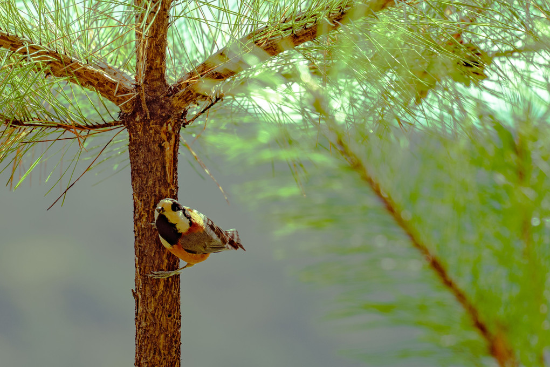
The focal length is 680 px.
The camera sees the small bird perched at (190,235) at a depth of 0.77 m.
